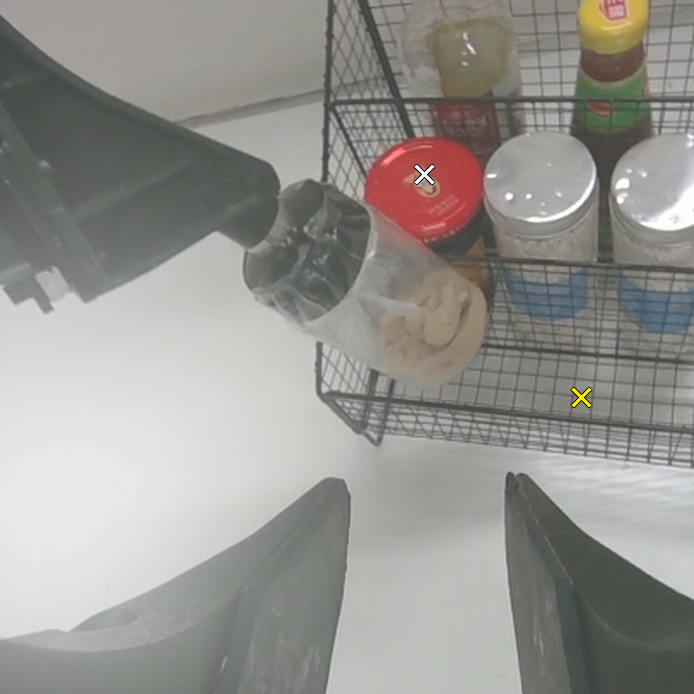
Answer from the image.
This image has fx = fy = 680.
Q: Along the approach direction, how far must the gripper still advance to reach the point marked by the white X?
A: approx. 25.0 centimeters
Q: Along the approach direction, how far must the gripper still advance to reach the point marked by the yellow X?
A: approx. 23.1 centimeters
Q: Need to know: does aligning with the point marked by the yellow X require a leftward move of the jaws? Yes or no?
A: no
